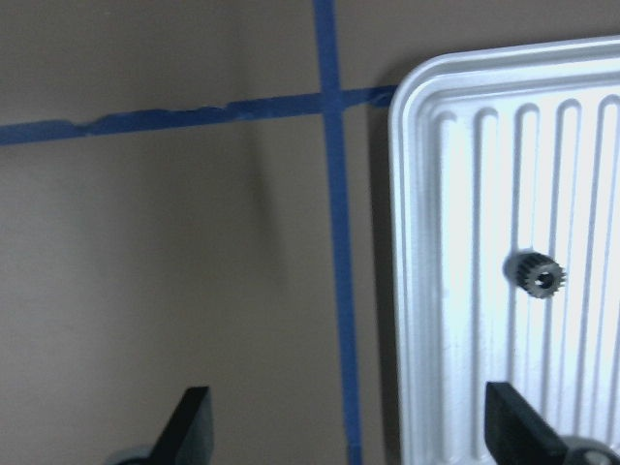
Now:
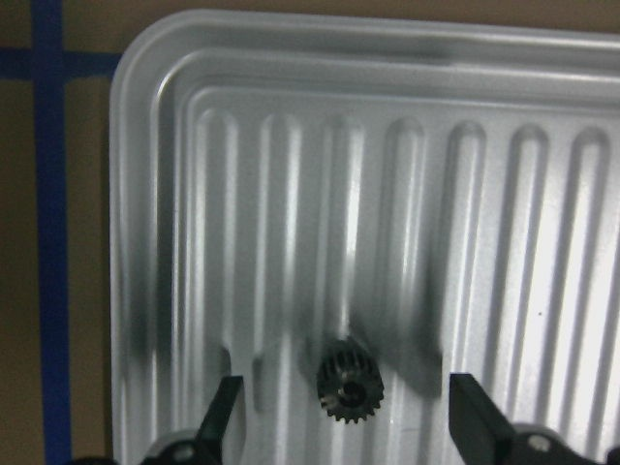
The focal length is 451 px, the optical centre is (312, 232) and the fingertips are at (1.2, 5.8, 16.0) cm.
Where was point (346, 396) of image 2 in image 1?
[540, 282]
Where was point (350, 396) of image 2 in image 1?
[543, 282]
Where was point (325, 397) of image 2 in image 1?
[527, 285]
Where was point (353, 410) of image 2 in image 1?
[546, 290]
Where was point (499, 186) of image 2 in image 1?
out of view
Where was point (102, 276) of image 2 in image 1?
[372, 235]
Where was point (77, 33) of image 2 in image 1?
[348, 78]
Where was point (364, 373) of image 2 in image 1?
[552, 266]
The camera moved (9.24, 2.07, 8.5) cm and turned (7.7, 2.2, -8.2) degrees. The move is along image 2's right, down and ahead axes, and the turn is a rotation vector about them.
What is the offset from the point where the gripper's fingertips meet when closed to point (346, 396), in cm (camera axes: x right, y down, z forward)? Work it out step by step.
In image 1: (540, 282)
Lens distortion: small
With the camera's turn undone = (540, 282) rotated by (-7.7, -2.2, 8.2) degrees = (511, 374)
Parallax in x = 511 − 346 = 165 px
Pixels from centre = 511 − 312 = 199 px
Depth = (focal length × move right − pixels from centre × move ahead) / parallax = (451 × 9.24 − 199 × 8.5) / 165 = (4167.24 − 1691.5) / 165 = 2475.74 / 165 = 15.0 cm
Right of the camera = (x − centre x) × depth / focal length = (346 − 312) × 15.0 / 451 = 1.1 cm
Down from the camera = (y − centre y) × depth / focal length = (396 − 232) × 15.0 / 451 = 5.5 cm
From the fingertips = (right, down, depth) − fingertips = (1.1, 5.5, 15.0) − (1.2, 5.8, 16.0) = (-0.1, -0.3, -1.0) cm
Between the fingers? yes
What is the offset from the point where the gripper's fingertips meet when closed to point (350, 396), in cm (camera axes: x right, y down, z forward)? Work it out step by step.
In image 1: (543, 282)
Lens distortion: small
With the camera's turn undone = (543, 282) rotated by (-7.7, -2.2, 8.2) degrees = (514, 375)
Parallax in x = 514 − 350 = 164 px
Pixels from centre = 514 − 312 = 202 px
Depth = (focal length × move right − pixels from centre × move ahead) / parallax = (451 × 9.24 − 202 × 8.5) / 164 = (4167.24 − 1717) / 164 = 2450.24 / 164 = 14.9 cm
Right of the camera = (x − centre x) × depth / focal length = (350 − 312) × 14.9 / 451 = 1.3 cm
Down from the camera = (y − centre y) × depth / focal length = (396 − 232) × 14.9 / 451 = 5.4 cm
From the fingertips = (right, down, depth) − fingertips = (1.3, 5.4, 14.9) − (1.2, 5.8, 16.0) = (0.1, -0.4, -1.1) cm
Between the fingers? yes
